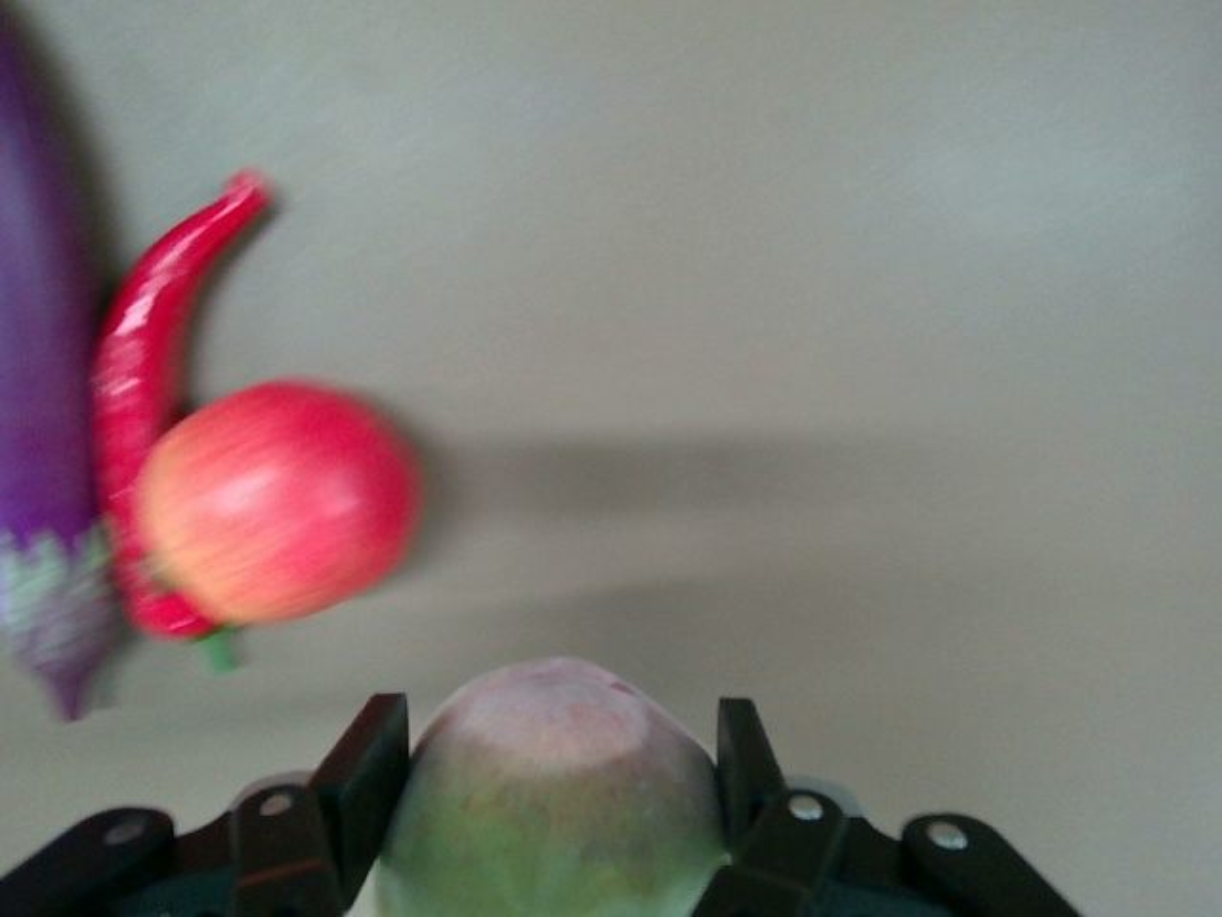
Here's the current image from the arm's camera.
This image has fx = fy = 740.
how wide would u say the red fruit at (x=277, y=501) is
Roughly 7.9 cm.

